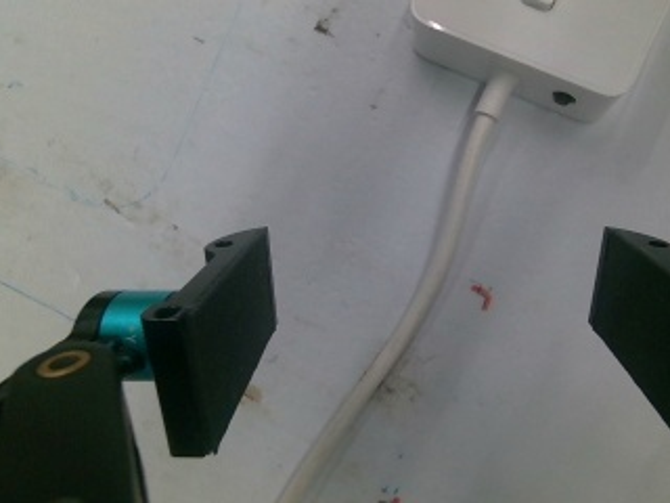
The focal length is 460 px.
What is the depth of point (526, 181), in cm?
18.9
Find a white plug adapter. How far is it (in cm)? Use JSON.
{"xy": [574, 45], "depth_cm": 16.0}
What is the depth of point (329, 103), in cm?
19.9
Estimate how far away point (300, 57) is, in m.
0.201
